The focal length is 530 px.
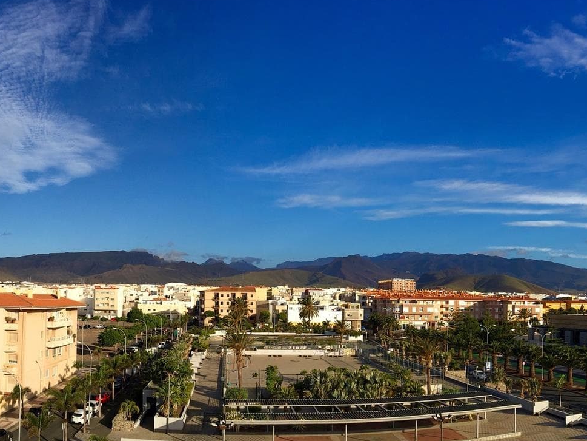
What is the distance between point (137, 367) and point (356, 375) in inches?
1179

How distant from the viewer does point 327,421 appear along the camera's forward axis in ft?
99.0

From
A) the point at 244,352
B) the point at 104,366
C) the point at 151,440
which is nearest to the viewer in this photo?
the point at 151,440

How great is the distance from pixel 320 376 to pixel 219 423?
13.3 m

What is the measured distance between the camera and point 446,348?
74.5 meters

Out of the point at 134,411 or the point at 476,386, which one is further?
the point at 476,386

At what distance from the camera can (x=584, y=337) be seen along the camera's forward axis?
74.5 meters

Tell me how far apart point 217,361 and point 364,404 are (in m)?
37.4

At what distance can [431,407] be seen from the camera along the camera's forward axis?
3415cm

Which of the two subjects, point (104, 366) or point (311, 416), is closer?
point (311, 416)

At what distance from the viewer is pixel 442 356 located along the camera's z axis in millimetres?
55126

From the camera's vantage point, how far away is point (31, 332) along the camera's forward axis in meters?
45.3

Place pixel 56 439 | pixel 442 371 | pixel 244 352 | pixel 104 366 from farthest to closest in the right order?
pixel 244 352 > pixel 442 371 > pixel 104 366 > pixel 56 439

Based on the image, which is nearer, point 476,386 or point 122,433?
point 122,433

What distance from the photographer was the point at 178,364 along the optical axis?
144ft

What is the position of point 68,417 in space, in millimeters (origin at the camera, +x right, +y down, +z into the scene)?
(-14671, 12949, 36353)

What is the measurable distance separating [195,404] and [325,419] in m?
15.1

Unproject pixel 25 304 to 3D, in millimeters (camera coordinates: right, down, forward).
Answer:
(-21822, 6934, 45429)

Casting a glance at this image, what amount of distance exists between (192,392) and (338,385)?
13.7 metres

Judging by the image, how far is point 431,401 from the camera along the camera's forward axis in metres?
35.2

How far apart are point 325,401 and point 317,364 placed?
1282 inches

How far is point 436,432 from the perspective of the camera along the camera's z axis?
33368 millimetres

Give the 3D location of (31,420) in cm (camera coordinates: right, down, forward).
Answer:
(-1411, 1085, 3015)
